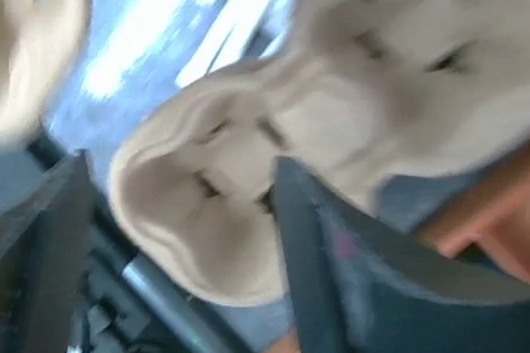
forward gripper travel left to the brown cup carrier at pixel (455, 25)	0.118 m.
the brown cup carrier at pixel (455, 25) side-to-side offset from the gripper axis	Right 0.128 m.
